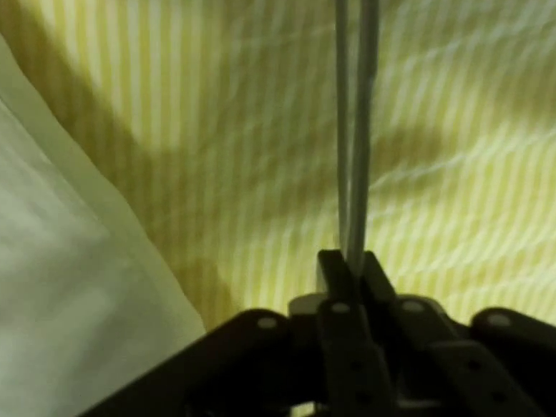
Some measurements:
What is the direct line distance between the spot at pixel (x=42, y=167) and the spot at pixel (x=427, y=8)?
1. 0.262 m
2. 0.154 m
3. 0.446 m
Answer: 2. 0.154 m
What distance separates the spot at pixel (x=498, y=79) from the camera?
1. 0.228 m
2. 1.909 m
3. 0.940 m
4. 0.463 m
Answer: 1. 0.228 m
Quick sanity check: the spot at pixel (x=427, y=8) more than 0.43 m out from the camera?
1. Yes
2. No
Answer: 2. No
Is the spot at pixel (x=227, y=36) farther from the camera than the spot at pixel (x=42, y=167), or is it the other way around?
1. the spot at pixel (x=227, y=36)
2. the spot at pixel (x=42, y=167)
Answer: 1. the spot at pixel (x=227, y=36)
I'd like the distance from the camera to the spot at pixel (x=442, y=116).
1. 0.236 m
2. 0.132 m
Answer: 1. 0.236 m
